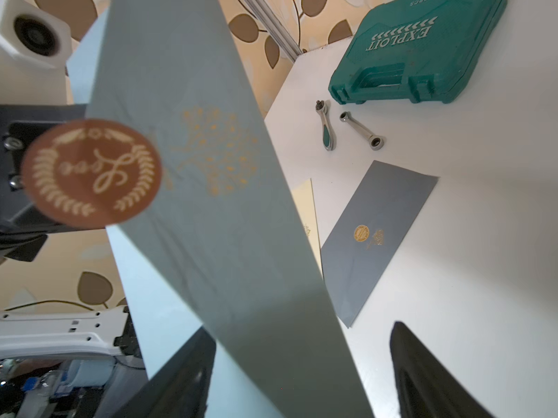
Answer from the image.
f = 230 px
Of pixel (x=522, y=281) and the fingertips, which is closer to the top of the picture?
pixel (x=522, y=281)
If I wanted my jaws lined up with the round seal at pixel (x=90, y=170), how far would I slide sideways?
left: 0.061 m
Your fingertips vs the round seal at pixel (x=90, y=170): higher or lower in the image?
lower
